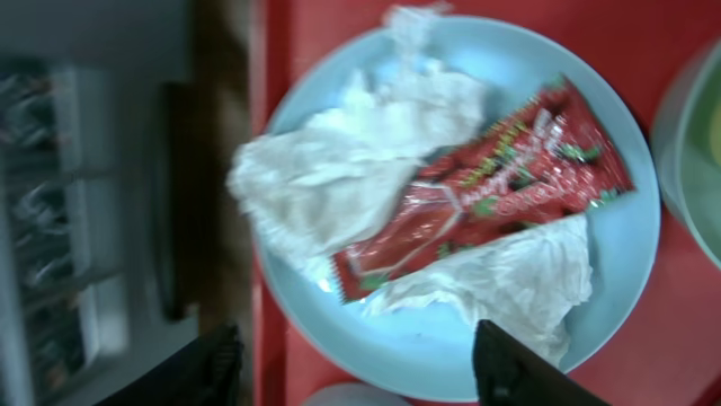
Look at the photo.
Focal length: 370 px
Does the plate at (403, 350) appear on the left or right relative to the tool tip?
right
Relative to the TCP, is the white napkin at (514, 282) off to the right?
Yes
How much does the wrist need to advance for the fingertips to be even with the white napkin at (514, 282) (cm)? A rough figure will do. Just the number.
7
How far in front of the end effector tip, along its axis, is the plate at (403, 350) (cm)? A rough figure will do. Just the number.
8
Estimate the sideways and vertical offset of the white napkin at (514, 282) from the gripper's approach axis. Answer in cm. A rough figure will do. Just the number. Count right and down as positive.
(7, 4)
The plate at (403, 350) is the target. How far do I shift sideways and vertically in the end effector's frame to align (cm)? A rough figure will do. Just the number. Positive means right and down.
(3, 9)
